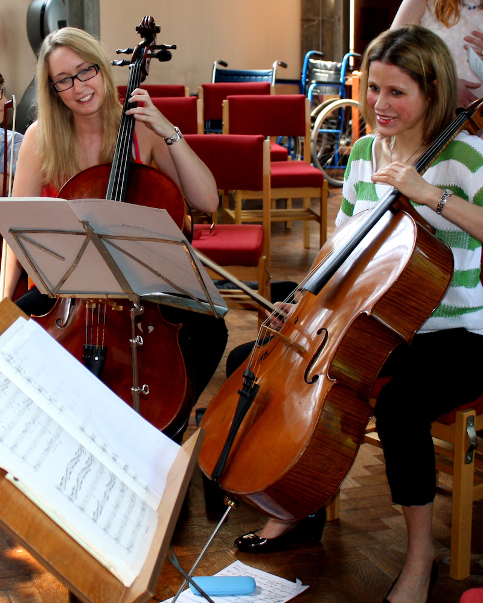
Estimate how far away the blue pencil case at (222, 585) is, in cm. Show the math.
Edge pixels: (189, 586), (255, 584)
True size ≈ 13.9 cm
Size in the image = √((255 - 189)² + (586 - 584)²) = 66 px
Focal length ≈ 1490 px
Depth = focal length · true size / size in the image = 1490 · 13.9 / 66 = 313.8 cm
